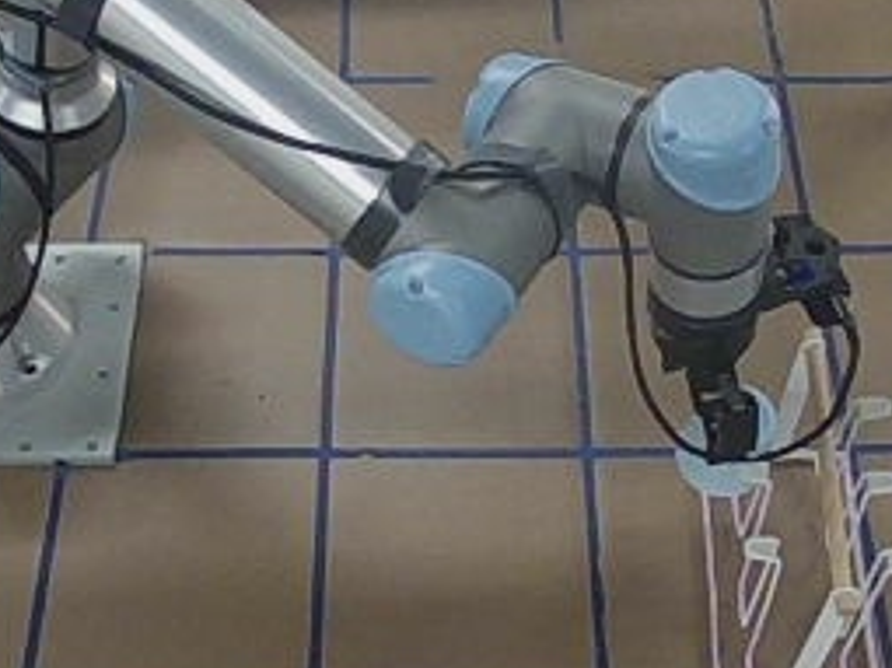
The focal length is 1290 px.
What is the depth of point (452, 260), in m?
0.71
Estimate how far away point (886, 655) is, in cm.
106.7
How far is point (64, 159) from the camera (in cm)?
109.7
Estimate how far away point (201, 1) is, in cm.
70.0
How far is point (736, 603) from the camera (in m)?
1.09
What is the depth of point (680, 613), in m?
1.09
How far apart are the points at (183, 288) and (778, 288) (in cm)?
63.9
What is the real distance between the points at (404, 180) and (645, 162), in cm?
15.0
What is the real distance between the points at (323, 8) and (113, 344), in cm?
51.3
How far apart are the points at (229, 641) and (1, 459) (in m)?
0.28
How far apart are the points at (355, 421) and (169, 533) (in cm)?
19.7
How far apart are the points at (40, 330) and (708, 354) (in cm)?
61.5
